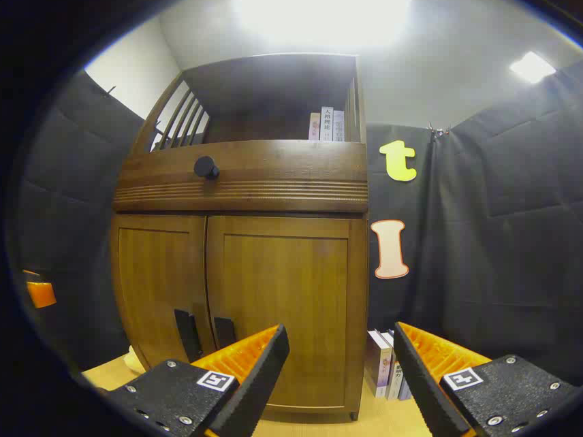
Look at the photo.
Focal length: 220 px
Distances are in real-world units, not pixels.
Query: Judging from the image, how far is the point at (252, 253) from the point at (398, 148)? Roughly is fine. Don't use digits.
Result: One hundred sixteen centimetres
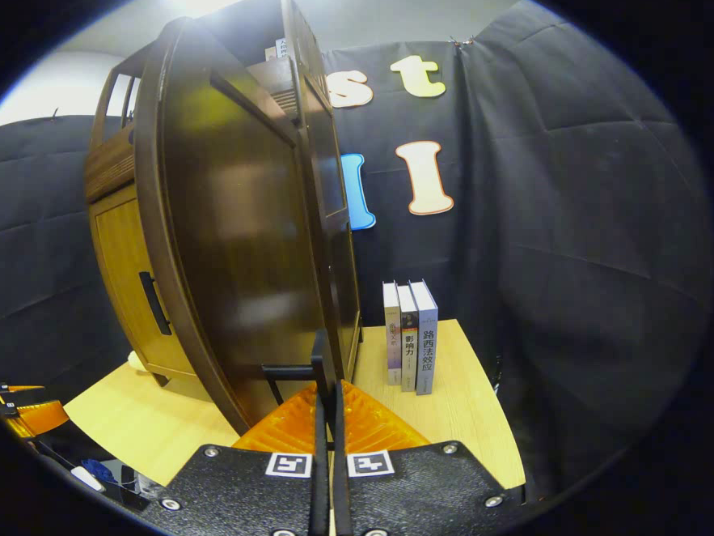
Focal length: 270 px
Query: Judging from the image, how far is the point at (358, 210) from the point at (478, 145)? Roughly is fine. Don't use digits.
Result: Fifty-five centimetres
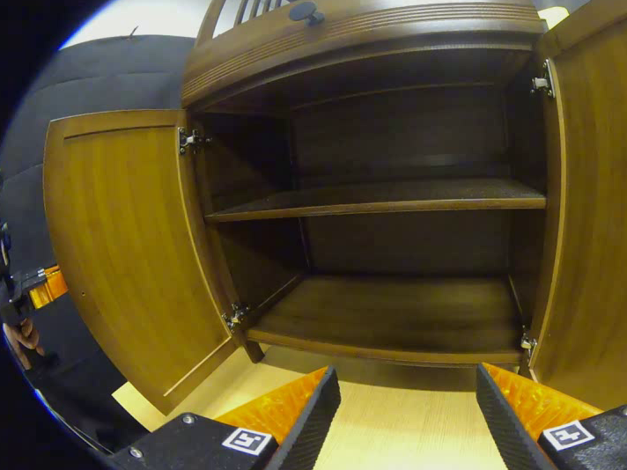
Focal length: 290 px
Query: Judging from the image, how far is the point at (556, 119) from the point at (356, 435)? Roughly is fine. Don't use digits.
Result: Fifty-five centimetres
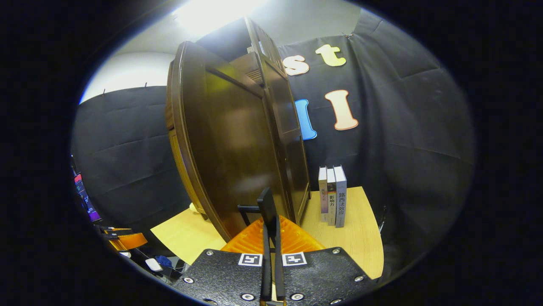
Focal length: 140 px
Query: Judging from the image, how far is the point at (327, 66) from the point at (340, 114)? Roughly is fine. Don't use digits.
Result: Forty-two centimetres
